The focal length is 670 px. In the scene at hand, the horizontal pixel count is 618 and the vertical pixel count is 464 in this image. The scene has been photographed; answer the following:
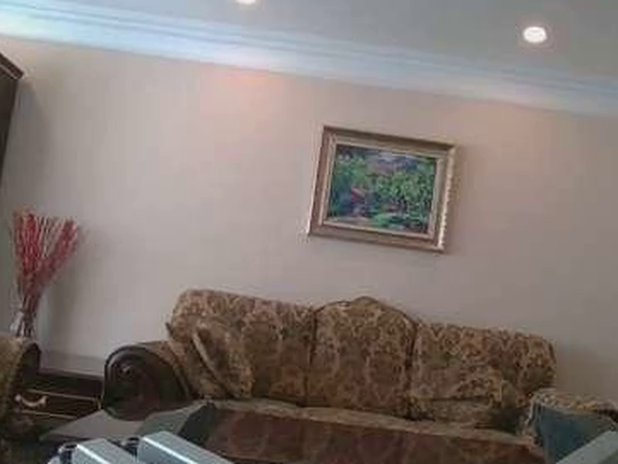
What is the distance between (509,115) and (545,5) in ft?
2.736

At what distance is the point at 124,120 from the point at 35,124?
0.512 meters

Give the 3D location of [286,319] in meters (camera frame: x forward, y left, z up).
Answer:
(3.550, 0.114, -0.463)

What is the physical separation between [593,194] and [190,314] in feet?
7.959

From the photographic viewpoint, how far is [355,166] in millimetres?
3939

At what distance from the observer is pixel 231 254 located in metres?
3.888

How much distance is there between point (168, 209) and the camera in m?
3.923

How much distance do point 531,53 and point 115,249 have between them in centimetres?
262.3

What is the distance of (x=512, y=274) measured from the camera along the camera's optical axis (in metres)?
3.855

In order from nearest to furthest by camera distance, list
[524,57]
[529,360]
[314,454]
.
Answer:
1. [314,454]
2. [529,360]
3. [524,57]

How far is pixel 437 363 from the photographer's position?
11.303 feet

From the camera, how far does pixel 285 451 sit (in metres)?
1.850

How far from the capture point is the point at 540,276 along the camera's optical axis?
12.635 ft

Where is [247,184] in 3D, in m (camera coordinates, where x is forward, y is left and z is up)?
(3.941, 0.353, 0.276)

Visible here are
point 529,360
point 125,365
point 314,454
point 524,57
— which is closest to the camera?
point 314,454

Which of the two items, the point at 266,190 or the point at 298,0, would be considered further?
the point at 266,190

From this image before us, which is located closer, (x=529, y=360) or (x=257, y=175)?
(x=529, y=360)

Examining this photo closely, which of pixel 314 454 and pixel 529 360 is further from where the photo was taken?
pixel 529 360

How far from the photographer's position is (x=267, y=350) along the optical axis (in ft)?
11.384

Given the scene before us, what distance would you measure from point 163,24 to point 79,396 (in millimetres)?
2209

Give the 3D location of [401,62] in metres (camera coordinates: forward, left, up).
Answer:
(4.010, -0.553, 1.006)

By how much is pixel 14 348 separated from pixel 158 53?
7.323 ft

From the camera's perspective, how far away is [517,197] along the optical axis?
391.6 centimetres
